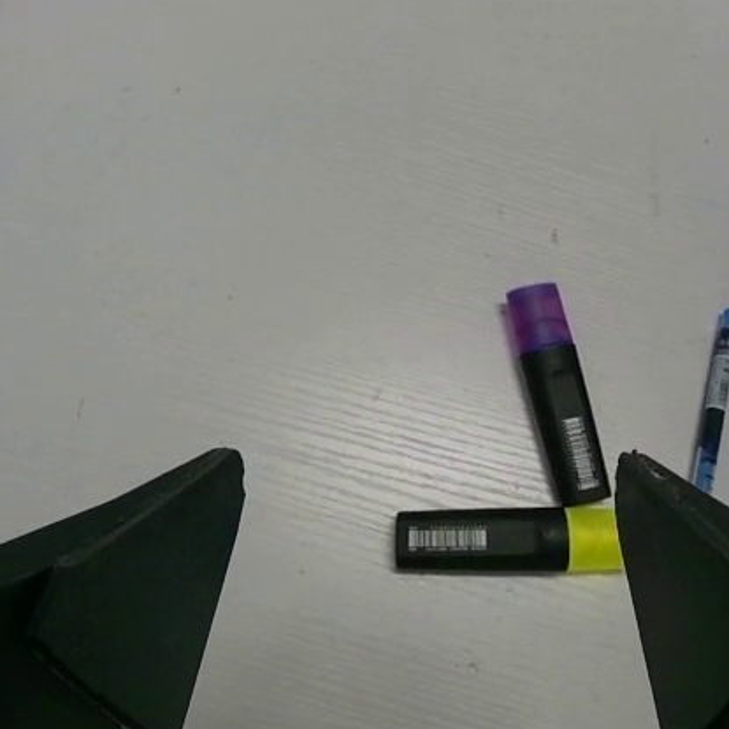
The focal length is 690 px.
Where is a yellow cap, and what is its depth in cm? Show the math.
Pixel: (594, 538)
Edge pixels: (593, 507), (595, 570)
Size in pixels = sqrt((595 - 593)^2 + (570 - 507)^2) = 63 px
Physical size: about 2.7 cm
Distance = focal length * physical size / size in pixels = 690 * 2.7 / 63 = 29.6 cm
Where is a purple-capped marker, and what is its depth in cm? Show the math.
Pixel: (547, 359)
Edge pixels: (530, 285), (584, 503)
Size in pixels = sqrt((584 - 530)^2 + (503 - 285)^2) = 225 px
Physical size: about 10.3 cm
Distance = focal length * physical size / size in pixels = 690 * 10.3 / 225 = 31.6 cm
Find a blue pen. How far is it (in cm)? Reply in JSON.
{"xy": [715, 403], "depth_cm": 33.0}
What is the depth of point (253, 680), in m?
0.269
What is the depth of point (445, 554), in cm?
28.4
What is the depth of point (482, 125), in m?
0.369
